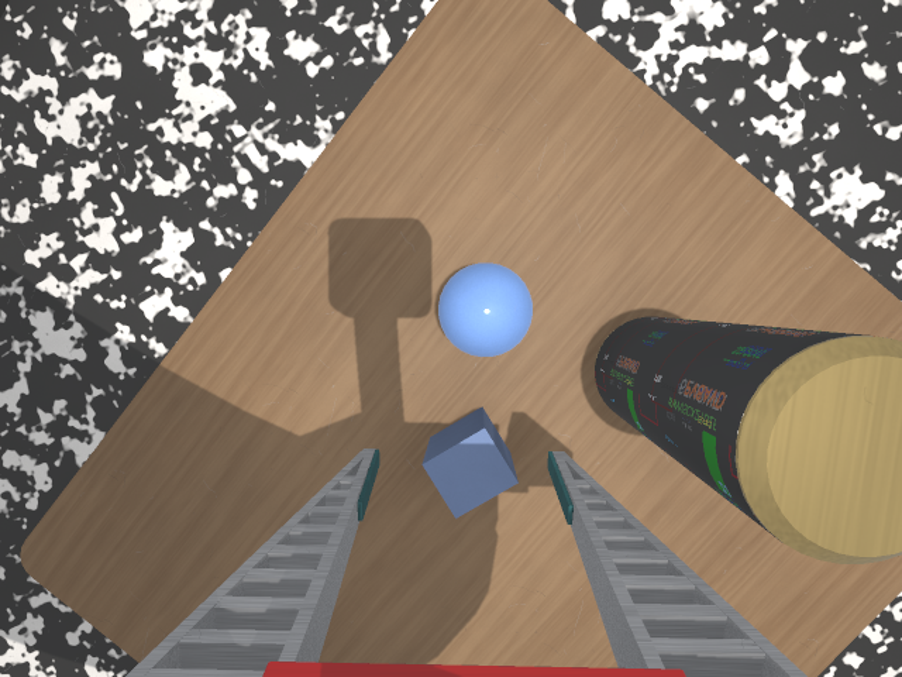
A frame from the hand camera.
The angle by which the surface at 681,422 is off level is 90 degrees.
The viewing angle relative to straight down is 5 degrees.
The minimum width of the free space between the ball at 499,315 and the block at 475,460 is 2.8 centimetres.
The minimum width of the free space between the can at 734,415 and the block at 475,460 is 5.3 centimetres.
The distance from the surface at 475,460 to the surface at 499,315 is 6.3 centimetres.
